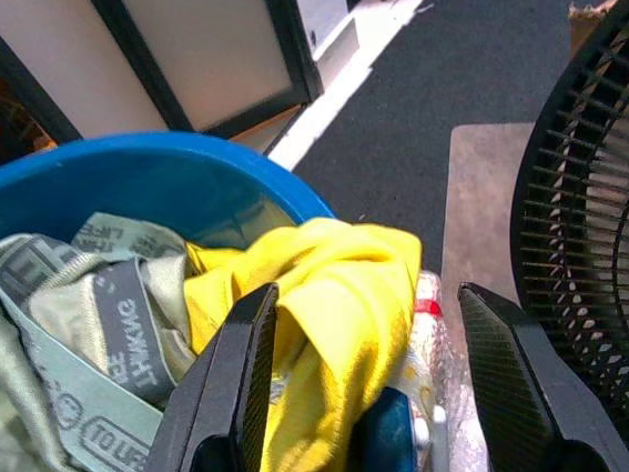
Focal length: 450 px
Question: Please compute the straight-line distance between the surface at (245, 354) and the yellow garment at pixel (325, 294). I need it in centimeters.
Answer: Approx. 2.9 centimetres.

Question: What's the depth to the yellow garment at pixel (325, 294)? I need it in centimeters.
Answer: Approx. 10.6 centimetres.

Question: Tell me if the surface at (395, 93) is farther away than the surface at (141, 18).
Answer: Yes.

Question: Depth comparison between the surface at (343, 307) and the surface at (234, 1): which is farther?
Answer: The surface at (234, 1).

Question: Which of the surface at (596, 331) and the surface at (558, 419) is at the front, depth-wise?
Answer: The surface at (558, 419).

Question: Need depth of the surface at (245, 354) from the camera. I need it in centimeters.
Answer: Approx. 8.2 centimetres.

